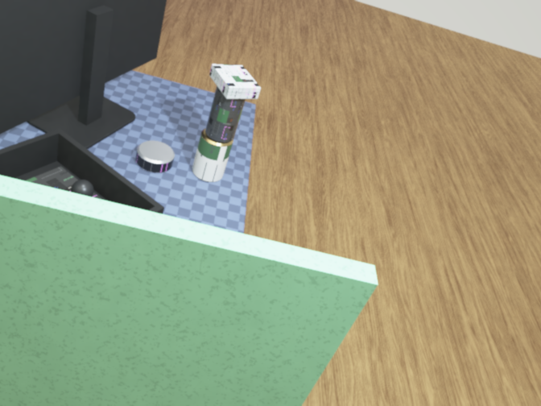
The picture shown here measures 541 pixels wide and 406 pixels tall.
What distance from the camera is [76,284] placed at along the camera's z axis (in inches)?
16.20

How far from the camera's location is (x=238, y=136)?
142.6 cm

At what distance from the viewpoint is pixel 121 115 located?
132.3cm

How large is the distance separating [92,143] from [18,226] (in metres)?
0.88

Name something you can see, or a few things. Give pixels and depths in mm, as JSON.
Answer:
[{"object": "can", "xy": [224, 118], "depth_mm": 1134}, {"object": "monitor", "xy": [63, 62], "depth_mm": 1104}]

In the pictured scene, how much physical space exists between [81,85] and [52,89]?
9.0cm

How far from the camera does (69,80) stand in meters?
1.15

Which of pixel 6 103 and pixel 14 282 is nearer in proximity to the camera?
pixel 14 282

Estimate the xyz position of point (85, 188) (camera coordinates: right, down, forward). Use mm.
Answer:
(-356, -27, 1027)

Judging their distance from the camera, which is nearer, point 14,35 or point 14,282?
point 14,282

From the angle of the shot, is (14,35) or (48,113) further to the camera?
(48,113)

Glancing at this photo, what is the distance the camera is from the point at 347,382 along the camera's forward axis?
1803 mm

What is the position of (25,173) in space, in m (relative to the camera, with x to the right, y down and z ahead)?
(-0.498, -0.060, 1.079)

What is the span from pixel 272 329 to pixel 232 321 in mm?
33

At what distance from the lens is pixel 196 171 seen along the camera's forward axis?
123.2 cm

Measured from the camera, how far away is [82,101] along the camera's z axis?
1218 millimetres

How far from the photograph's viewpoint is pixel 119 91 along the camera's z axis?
4.670ft

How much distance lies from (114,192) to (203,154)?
0.735 ft
